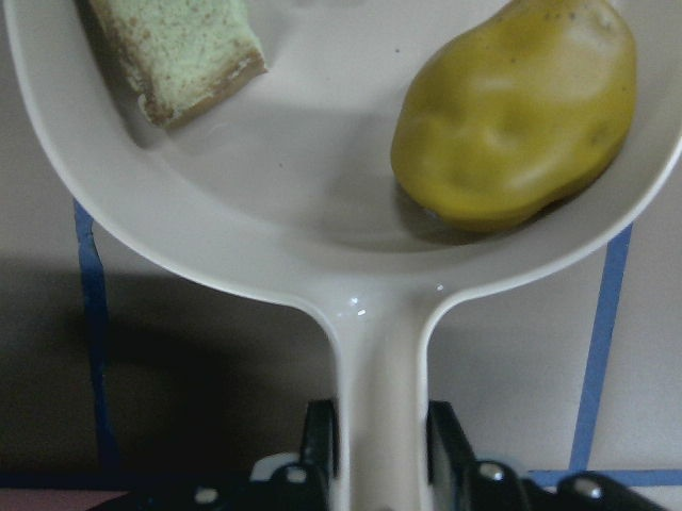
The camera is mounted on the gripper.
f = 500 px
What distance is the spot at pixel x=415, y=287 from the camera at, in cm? 15.5 centimetres
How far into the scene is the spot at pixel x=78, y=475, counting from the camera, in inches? 9.7 inches
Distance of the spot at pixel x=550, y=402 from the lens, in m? 0.248 metres
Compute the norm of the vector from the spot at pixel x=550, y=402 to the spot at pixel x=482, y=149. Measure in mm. 155 millimetres
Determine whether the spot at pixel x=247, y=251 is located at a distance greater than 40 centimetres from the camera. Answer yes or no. no
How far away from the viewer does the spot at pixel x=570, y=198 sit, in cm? 16.7 centimetres
